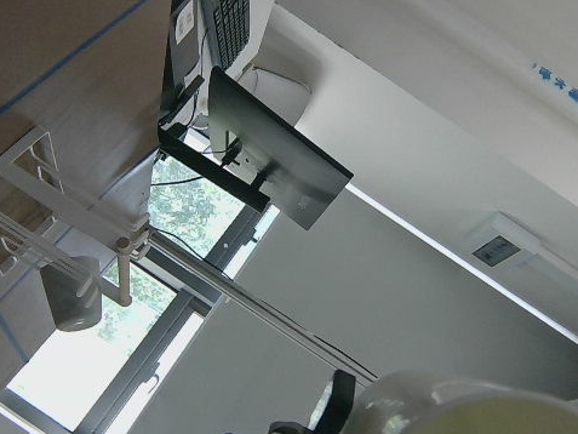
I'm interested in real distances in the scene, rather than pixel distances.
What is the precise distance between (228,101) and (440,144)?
1572 millimetres

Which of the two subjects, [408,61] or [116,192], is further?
[408,61]

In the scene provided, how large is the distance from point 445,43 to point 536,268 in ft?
3.73

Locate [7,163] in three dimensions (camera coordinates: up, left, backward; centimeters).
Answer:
(6.0, 31.0, -63.0)

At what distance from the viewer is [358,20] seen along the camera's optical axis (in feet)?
7.71

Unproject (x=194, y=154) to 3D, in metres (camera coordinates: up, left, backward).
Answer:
(0.135, 0.204, -1.223)

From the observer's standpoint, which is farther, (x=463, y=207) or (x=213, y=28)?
(x=463, y=207)

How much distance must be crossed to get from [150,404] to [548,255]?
73.26 inches

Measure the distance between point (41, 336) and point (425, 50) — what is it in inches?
73.66

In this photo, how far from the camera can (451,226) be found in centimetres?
278.6

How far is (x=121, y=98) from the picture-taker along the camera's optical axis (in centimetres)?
82.1

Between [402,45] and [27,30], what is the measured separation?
2031 millimetres

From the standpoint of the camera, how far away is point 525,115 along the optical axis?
235.9cm

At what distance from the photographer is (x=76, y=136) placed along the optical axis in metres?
0.77

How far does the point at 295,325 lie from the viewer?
53.82 inches

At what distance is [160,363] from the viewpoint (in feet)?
8.53

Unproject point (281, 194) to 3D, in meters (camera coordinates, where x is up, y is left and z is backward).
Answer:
(0.051, 0.016, -1.290)

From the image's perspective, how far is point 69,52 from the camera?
62.4 cm

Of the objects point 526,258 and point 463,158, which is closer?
point 463,158

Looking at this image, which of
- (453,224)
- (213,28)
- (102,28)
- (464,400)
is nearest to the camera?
(464,400)

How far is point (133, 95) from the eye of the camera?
0.85m

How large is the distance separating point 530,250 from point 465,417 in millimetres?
2501

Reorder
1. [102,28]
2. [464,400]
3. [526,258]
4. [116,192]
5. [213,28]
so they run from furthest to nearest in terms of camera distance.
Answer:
[526,258] > [213,28] > [116,192] > [102,28] > [464,400]
